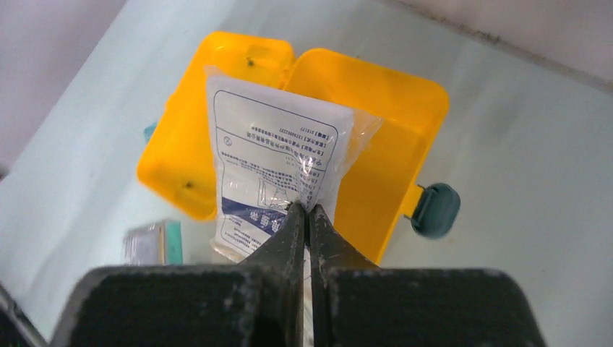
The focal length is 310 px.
The depth of point (107, 160) is 0.52 m.
The estimated depth of point (35, 203) from the camera is 0.54 m.
Point (541, 239) is more remote from the camera than point (337, 181) by 0.21 m.
A straight line from point (349, 129) to point (541, 239) would be 0.34 m long.
The vector from point (417, 196) to point (281, 192) has a length of 0.16 m.
The Euclidean distance from point (35, 203) to point (107, 160) measures 0.16 m.
